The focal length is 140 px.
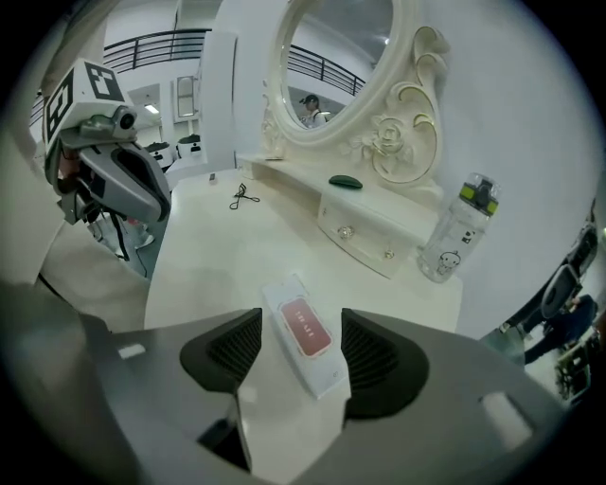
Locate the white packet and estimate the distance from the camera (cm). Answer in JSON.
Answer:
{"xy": [305, 334], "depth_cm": 12.6}

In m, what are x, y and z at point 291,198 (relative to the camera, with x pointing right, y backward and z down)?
(-0.022, -0.397, -0.117)

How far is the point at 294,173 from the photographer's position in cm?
28.5

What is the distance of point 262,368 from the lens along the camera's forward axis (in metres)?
0.099

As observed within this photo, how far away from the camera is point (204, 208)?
1.051ft

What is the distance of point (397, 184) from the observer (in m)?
0.220

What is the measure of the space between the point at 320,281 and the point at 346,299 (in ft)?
0.130

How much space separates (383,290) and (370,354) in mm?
148

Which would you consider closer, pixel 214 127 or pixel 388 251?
pixel 388 251

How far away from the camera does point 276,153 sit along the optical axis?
0.420 metres

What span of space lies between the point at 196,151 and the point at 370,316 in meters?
2.943

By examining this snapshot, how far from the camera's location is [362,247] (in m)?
0.197

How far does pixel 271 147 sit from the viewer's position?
529 mm

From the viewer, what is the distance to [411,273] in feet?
0.648

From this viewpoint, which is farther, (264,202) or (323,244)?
(264,202)

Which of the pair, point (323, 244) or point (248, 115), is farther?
point (248, 115)

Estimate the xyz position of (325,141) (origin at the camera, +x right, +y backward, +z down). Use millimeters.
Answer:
(65, -310, -241)

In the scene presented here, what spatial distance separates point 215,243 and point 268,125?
0.526 metres
